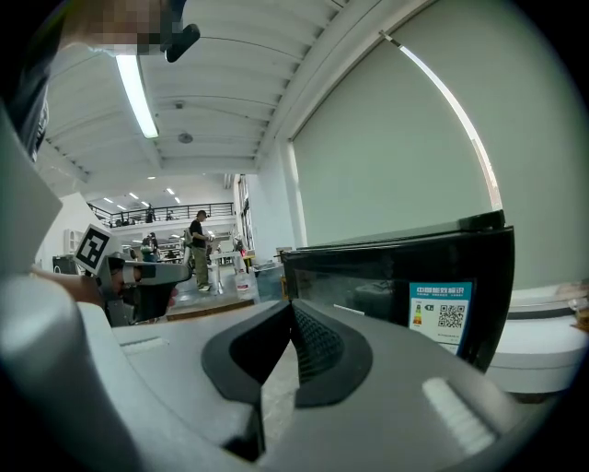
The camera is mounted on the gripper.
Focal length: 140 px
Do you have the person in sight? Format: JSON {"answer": true}
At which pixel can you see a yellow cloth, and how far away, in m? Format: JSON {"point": null, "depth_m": null}
